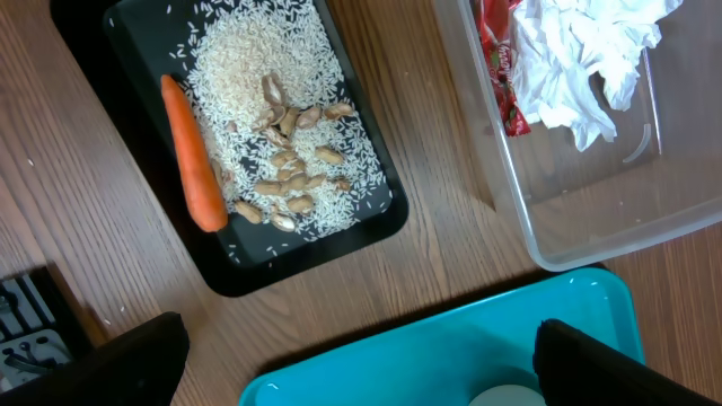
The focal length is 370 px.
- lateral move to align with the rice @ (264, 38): 0.080 meters left
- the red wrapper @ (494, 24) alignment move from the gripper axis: 0.099 meters right; 0.073 meters up
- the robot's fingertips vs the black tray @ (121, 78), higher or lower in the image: lower
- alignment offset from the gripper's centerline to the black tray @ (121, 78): 0.199 meters left; 0.034 meters up
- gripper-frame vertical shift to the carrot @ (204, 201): 0.062 meters down
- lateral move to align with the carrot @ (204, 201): 0.134 meters left
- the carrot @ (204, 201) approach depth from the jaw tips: 0.208 meters
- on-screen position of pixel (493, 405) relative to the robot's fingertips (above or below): below
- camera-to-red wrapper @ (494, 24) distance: 0.272 meters
